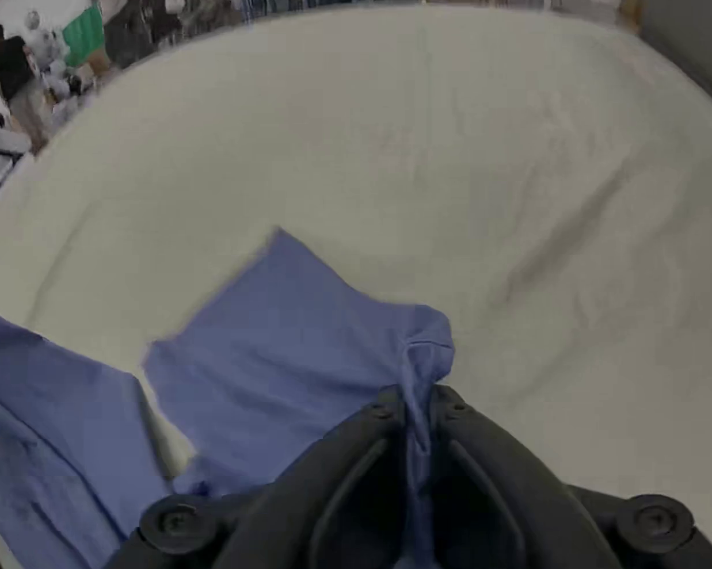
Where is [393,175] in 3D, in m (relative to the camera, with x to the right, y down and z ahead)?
(0.035, -0.104, 0.300)

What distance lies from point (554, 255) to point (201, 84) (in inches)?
28.96

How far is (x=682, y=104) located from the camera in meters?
0.306

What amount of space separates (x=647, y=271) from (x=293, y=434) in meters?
0.280

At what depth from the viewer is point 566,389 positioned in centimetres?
17.0

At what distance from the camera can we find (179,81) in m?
0.639

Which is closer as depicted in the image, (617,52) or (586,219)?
(586,219)

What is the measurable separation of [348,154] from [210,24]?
424.7cm

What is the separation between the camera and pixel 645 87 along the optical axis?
0.342 meters

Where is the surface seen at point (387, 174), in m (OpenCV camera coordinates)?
(0.029, -0.106, 0.301)

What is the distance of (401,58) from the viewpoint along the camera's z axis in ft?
1.518

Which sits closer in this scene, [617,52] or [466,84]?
[466,84]

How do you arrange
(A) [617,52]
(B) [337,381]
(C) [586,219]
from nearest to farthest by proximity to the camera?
1. (B) [337,381]
2. (C) [586,219]
3. (A) [617,52]

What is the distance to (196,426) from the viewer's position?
0.529 ft

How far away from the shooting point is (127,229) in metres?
0.343

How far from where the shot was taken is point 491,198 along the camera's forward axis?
0.263 metres

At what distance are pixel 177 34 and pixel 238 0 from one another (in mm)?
1910

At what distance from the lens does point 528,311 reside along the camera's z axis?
0.204 meters

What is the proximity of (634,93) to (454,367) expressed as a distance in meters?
0.544

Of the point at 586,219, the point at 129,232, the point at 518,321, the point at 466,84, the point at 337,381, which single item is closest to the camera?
the point at 337,381

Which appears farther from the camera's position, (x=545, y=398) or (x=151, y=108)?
(x=151, y=108)

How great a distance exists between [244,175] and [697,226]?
49.0 cm

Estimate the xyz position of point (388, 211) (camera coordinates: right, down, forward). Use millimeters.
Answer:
(27, -63, 276)
